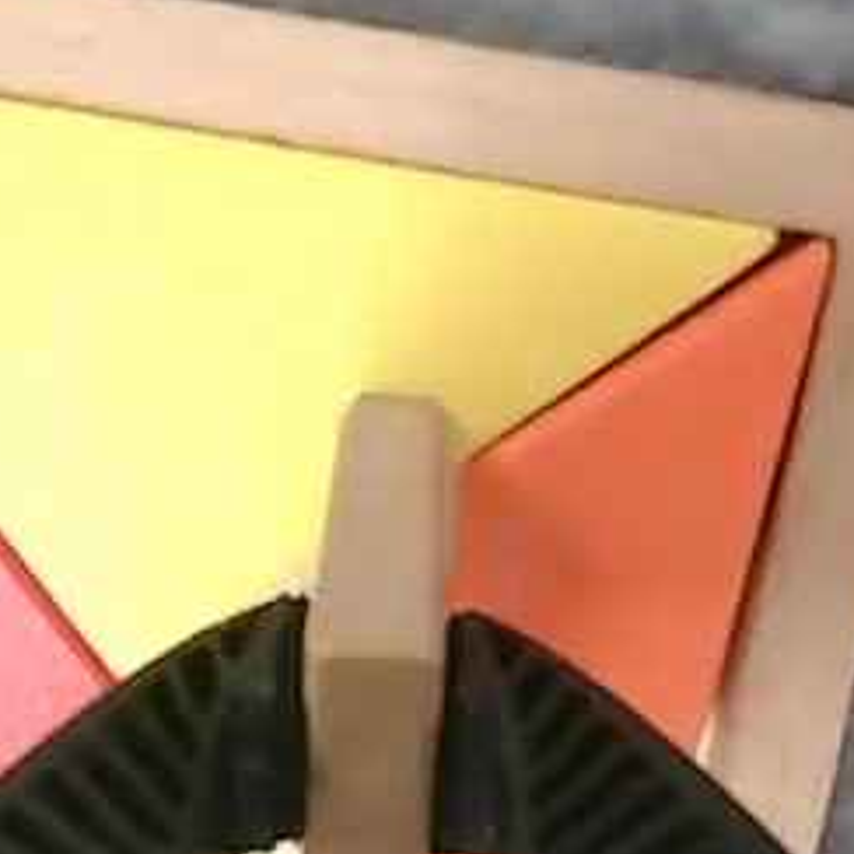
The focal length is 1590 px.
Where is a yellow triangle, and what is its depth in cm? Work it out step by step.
Position in the image: (131, 320)
Edges: (109, 665), (201, 134)
Apparent size = √((201 − 109)² + (665 − 134)²) = 539 px
Actual size ≈ 4.9 cm
Depth = focal length × actual size / apparent size = 1590 × 4.9 / 539 = 14.5 cm
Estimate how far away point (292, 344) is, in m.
0.137
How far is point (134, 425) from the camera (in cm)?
14.0
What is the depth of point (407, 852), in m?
0.116
